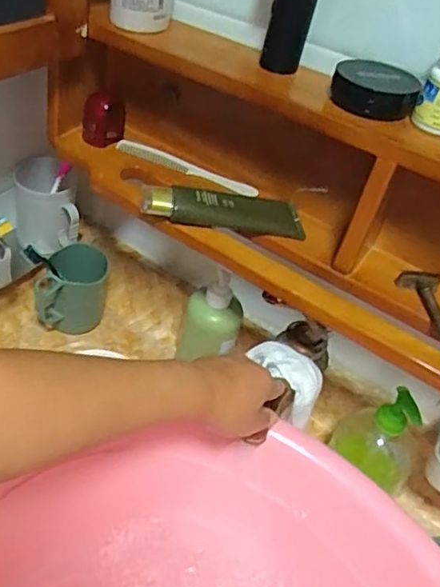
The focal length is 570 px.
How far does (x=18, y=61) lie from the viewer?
1.706ft

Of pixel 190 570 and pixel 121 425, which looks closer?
pixel 121 425

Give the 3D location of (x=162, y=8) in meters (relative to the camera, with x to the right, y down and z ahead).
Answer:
(-0.058, -0.299, 0.562)

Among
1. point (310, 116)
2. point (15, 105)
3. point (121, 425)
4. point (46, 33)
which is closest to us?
point (121, 425)

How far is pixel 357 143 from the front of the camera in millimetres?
488

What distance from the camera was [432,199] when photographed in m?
0.565

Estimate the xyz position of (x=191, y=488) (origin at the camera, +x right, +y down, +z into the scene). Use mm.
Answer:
(-35, 213, 670)

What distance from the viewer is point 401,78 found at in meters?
0.514

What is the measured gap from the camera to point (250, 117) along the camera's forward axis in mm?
763

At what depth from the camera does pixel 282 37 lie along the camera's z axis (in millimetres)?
530

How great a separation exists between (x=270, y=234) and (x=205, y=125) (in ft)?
0.781

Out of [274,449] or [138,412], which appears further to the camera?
[274,449]

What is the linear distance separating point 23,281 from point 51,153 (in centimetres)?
20.9

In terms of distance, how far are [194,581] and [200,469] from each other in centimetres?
10.7

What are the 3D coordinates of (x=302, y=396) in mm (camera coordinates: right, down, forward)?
(87, 110, 669)

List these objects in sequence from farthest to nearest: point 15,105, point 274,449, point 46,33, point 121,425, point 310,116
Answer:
point 274,449, point 15,105, point 46,33, point 310,116, point 121,425

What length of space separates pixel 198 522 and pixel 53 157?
53.9 cm

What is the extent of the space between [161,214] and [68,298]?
0.277 metres

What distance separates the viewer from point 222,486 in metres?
0.671

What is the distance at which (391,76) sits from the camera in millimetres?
511

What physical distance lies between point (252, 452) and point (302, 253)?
0.235 metres

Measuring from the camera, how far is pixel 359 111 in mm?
510

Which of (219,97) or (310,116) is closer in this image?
(310,116)
